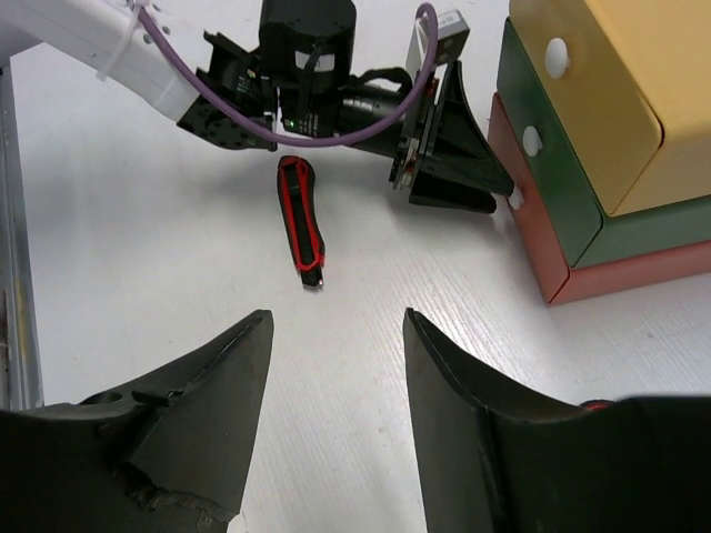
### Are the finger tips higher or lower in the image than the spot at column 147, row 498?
In the image, the finger tips appear higher than the spot at column 147, row 498.

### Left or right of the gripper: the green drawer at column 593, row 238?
Right.

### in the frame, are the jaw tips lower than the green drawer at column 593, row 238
Yes.

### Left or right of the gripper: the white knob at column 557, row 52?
Right.

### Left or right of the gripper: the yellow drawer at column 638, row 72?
Right.

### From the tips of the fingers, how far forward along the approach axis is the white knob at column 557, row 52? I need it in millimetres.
172 millimetres in the pointing direction.

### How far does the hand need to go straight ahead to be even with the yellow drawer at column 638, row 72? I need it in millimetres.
112 millimetres along the approach axis.

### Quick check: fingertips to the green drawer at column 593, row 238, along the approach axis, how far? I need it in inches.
Close to 4.1 inches.

